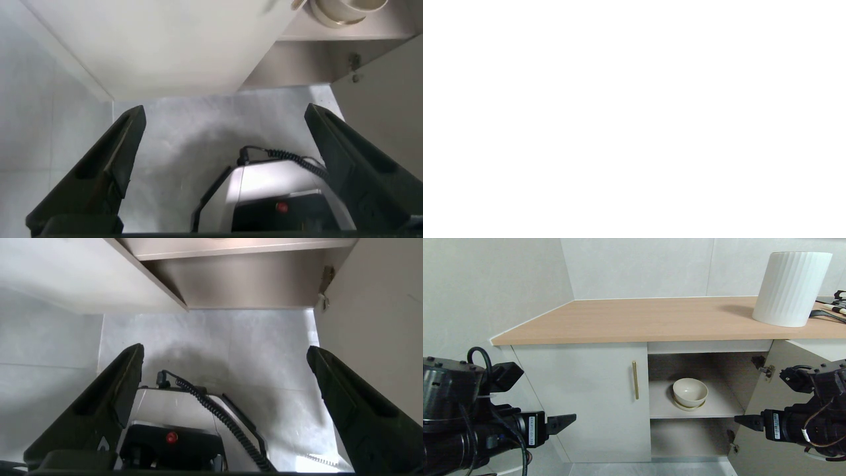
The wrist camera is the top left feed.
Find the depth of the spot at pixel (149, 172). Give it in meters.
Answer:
The spot at pixel (149, 172) sits about 0.758 meters away.
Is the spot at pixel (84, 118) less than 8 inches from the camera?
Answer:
No.
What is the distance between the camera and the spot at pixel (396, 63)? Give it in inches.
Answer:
Roughly 22.9 inches.
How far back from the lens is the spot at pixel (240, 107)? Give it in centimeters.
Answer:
Somewhere near 85.4 centimeters.
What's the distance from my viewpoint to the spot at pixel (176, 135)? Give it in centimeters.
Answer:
Estimated at 79.4 centimeters.
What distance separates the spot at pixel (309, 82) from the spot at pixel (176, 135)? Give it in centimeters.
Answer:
approx 51.7 centimeters
